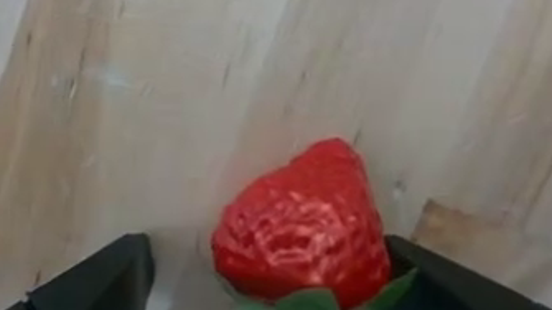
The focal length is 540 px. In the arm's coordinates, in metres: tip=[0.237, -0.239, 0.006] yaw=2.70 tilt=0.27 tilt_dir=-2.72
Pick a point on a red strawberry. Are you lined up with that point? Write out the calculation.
Red strawberry: at (305, 228)
Going straight down, the gripper lands at: (261, 258)
Gap right in the picture ≈ 0.003 m
Gap up in the picture ≈ 0.010 m
Picture right, in the arm's axes = (cos(yaw), sin(yaw)) = (cos(2.70), sin(2.70)) = (-0.904, 0.427)
Picture up, in the arm's axes = (-sin(yaw), cos(yaw)) = (-0.427, -0.904)
Move = gap right × picture right + gap up × picture up = 0.003 × (-0.904, 0.427) + 0.010 × (-0.427, -0.904) = (-0.007, -0.008) m
New position = tip + move = (0.237, -0.239) + (-0.007, -0.008) = (0.230, -0.247) m
Length of the move = √((-0.007)² + (-0.008)²) = 0.011 m
Lined up (within 0.02 m)? 0.011 < 0.02, so yes
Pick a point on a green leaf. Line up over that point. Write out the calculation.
Green leaf: at (379, 304)
Going straight down, the gripper lands at: (261, 258)
Gap right in the picture ≈ 0.016 m
Gap up in the picture ≈ -0.003 m
Picture right, in the arm's axes = (cos(yaw), sin(yaw)) = (cos(2.70), sin(2.70)) = (-0.904, 0.427)
Picture up, in the arm's axes = (-sin(yaw), cos(yaw)) = (-0.427, -0.904)
Move = gap right × picture right + gap up × picture up = 0.016 × (-0.904, 0.427) + (-0.003) × (-0.427, -0.904) = (-0.013, 0.010) m
New position = tip + move = (0.237, -0.239) + (-0.013, 0.010) = (0.224, -0.229) m
Length of the move = √((-0.013)² + 0.010²) = 0.016 m
Lined up already (within 0.02 m)? 0.016 < 0.02, so yes
